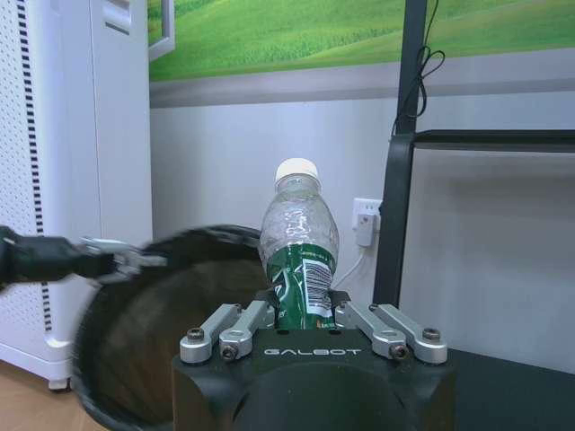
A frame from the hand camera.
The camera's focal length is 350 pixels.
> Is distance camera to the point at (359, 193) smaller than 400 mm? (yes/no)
no
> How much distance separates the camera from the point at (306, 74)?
951 mm
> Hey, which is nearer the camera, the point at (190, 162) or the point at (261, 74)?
the point at (261, 74)
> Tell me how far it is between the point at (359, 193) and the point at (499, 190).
321 mm
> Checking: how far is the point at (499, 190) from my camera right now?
799 mm
